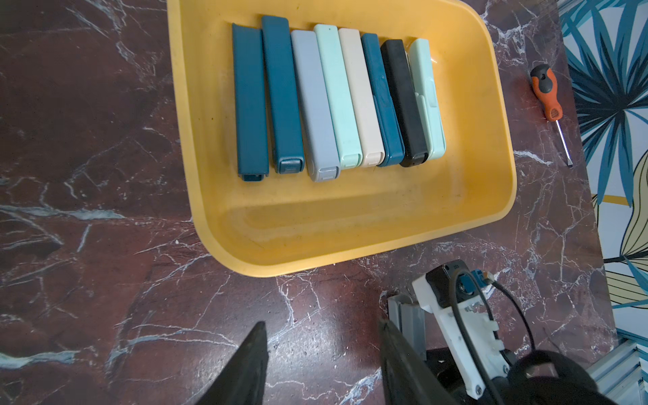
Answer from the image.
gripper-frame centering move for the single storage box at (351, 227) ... right: 3 cm; down: 6 cm
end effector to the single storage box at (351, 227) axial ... 16 cm
